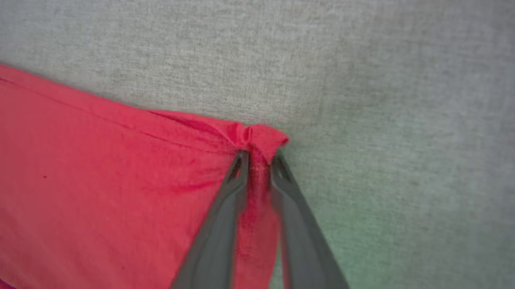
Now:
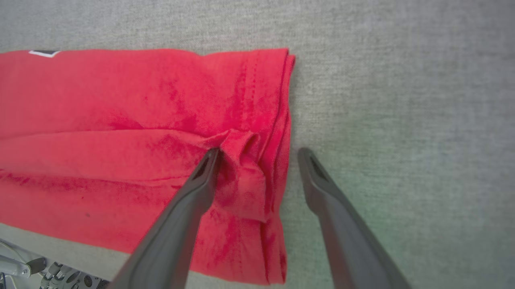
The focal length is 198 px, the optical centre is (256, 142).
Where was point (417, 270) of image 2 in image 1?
out of view
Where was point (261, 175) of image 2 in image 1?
moved
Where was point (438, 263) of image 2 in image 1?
out of view
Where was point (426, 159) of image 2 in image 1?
out of view
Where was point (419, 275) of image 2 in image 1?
out of view
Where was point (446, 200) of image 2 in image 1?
out of view
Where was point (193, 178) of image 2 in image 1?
on the gripper
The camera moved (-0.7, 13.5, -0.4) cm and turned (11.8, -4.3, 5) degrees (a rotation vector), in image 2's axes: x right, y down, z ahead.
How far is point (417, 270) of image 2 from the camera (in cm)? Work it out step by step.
Same point in image 1: out of view, so can't triangulate
Depth ≈ 9.1 cm
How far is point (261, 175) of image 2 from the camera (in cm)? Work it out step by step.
Same point in image 1: it moved, so can't triangulate
Depth ≈ 9.0 cm
